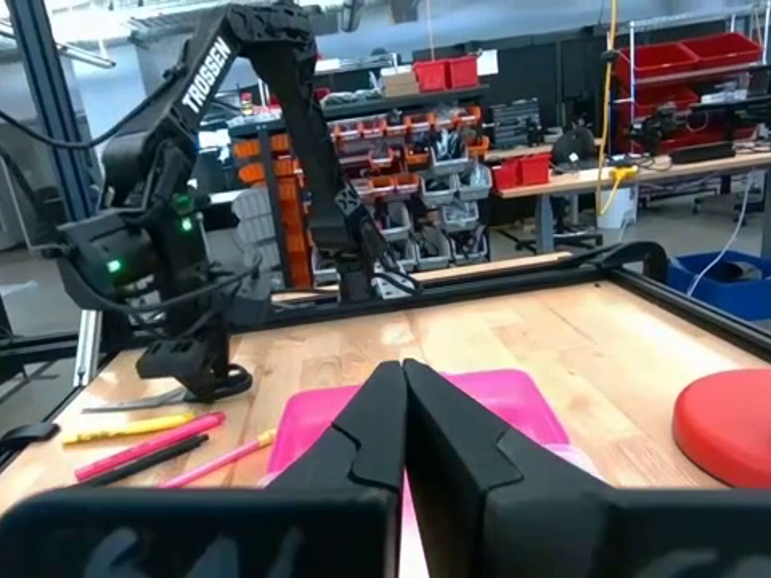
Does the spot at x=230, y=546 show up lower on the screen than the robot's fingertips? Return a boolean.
True.
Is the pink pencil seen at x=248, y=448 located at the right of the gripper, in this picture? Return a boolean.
False
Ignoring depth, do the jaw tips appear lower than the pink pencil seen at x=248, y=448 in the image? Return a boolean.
False.
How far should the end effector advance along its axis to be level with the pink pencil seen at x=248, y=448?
Approx. 10.9 in.
